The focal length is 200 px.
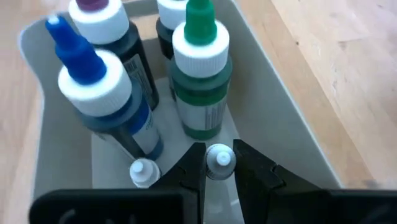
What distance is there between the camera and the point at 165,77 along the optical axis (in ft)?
0.648

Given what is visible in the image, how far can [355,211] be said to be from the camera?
1.42 inches

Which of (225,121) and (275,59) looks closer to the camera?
(225,121)

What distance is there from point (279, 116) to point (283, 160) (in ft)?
0.081

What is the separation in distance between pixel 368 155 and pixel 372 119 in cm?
3.7

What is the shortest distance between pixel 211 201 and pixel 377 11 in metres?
0.308

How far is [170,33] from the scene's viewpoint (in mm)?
118

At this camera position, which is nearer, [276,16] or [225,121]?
[225,121]

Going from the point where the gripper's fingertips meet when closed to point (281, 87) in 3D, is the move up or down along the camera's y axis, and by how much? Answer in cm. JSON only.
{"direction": "up", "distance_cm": 3.1}

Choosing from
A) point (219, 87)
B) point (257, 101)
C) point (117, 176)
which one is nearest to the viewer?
point (219, 87)

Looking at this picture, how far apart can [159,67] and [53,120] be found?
9.3cm

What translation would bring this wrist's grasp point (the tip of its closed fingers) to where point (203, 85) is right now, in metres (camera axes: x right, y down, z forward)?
(-0.008, -0.032, -0.009)

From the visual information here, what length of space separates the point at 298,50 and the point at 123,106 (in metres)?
0.205

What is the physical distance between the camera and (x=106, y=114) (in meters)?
0.089

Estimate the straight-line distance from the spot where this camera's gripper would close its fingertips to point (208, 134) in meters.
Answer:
0.046

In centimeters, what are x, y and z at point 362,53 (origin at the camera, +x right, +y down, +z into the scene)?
(18.0, -6.5, 22.0)

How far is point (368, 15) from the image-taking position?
0.816 ft

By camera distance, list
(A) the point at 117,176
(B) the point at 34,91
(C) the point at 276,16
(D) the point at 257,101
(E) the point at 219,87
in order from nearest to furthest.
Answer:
(E) the point at 219,87 → (D) the point at 257,101 → (A) the point at 117,176 → (B) the point at 34,91 → (C) the point at 276,16

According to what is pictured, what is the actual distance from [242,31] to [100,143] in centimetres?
14.1

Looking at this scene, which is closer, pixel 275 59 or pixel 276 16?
pixel 275 59

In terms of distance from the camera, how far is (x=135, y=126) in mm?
105

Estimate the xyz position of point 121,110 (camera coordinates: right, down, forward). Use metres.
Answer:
(-0.036, -0.001, 0.094)

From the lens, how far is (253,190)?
7.1 cm

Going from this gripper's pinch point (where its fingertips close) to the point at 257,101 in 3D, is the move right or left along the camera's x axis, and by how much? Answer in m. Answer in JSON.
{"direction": "right", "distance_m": 0.026}

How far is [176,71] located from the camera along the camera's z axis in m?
0.103

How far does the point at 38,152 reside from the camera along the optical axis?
0.109 meters

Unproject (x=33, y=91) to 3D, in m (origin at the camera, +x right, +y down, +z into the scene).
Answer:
(-0.166, -0.021, 0.198)
